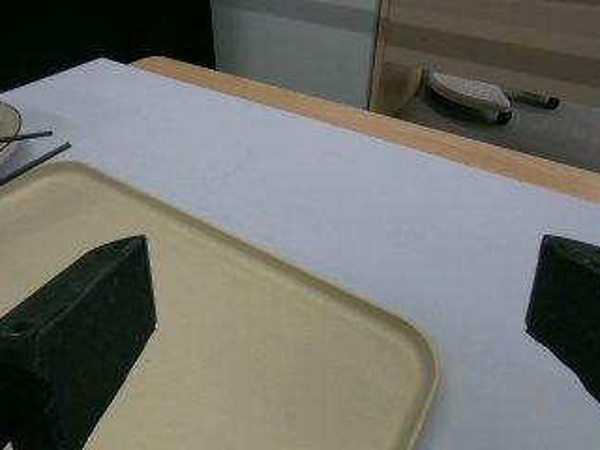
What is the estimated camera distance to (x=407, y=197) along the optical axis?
358mm

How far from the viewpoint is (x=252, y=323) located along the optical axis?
10.04 inches

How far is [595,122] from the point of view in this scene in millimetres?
1688

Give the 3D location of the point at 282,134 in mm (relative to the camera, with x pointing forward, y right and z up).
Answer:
(443, -19, 99)

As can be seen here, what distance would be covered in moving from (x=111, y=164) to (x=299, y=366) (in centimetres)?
28.0

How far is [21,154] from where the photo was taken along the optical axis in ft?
1.330

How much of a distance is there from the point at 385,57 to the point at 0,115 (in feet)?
4.132

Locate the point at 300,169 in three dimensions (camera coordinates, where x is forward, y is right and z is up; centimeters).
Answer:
(39.0, 0.1, 5.3)

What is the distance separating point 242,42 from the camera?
5.313ft

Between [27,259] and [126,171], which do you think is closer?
[27,259]

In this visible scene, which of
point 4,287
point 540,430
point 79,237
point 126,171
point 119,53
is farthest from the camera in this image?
point 119,53

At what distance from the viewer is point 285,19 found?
4.840ft

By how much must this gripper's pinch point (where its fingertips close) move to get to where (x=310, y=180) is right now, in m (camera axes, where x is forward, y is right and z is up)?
(0.264, 0.000, 0.047)

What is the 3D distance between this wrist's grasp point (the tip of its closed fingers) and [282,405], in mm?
138

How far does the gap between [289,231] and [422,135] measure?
0.245 m

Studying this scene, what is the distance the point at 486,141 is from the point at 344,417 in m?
1.586

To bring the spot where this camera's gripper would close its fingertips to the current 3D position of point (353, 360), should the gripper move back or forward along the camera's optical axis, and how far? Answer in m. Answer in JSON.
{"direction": "forward", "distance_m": 0.124}

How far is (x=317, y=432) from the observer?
206 millimetres

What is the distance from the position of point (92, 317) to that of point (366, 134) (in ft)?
1.465

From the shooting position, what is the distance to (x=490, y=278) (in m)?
0.289

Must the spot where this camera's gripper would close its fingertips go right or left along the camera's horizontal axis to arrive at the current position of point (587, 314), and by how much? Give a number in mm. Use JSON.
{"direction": "right", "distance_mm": 46}

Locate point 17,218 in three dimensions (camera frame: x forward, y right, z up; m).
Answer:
(0.329, -0.228, 0.005)

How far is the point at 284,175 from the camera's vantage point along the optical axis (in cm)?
38.3

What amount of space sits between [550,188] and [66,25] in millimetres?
1302

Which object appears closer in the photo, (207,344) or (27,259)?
(207,344)

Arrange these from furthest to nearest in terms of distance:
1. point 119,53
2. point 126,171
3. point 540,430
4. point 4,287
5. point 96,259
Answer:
1. point 119,53
2. point 126,171
3. point 4,287
4. point 540,430
5. point 96,259

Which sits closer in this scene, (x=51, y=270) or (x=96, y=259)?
(x=96, y=259)
